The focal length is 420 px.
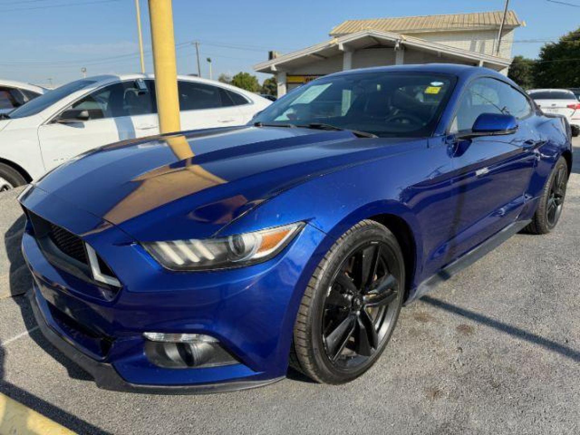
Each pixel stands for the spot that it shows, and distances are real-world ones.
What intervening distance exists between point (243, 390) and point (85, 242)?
92cm

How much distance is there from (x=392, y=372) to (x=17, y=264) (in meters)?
2.67

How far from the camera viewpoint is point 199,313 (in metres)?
1.53

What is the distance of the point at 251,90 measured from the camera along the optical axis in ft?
159

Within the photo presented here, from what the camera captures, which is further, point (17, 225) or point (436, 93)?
point (17, 225)

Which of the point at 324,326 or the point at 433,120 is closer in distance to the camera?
the point at 324,326

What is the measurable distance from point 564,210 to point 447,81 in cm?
334

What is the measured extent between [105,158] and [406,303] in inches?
73.8

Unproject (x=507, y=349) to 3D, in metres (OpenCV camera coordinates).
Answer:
(1.19, 0.72, 2.32)

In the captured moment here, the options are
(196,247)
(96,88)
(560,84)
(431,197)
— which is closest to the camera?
(196,247)

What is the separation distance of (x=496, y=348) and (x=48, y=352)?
243 centimetres

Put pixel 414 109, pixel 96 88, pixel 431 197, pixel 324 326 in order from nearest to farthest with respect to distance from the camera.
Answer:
pixel 324 326 → pixel 431 197 → pixel 414 109 → pixel 96 88

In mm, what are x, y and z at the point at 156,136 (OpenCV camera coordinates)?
(-971, -588, 3078)

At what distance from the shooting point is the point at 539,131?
142 inches

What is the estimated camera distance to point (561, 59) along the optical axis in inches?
1807

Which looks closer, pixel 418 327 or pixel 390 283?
pixel 390 283

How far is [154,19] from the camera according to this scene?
4.21 m

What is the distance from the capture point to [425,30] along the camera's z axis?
28688mm

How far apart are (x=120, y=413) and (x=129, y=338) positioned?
0.49 m

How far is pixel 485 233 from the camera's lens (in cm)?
294

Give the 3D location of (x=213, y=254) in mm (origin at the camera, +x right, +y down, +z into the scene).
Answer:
(-279, 135, 1551)

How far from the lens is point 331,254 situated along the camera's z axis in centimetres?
174

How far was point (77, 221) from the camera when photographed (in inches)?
68.4
